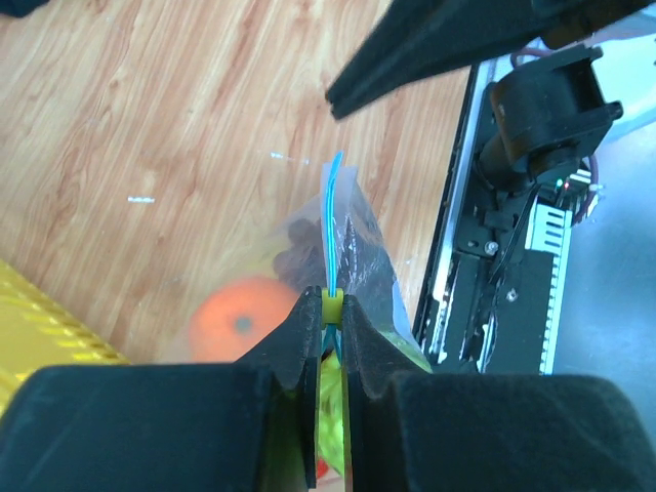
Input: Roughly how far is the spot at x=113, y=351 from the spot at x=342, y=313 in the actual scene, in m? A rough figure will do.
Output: 0.31 metres or so.
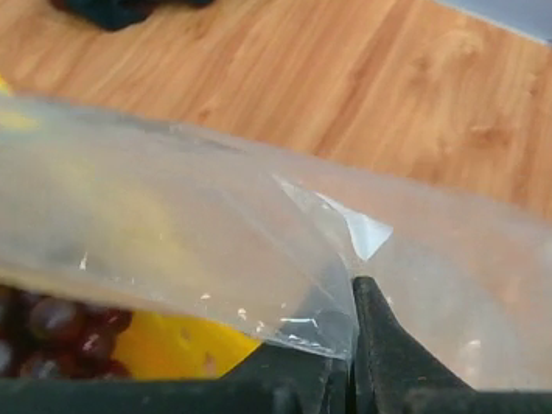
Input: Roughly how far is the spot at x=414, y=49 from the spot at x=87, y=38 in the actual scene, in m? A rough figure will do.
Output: 0.33 metres or so.
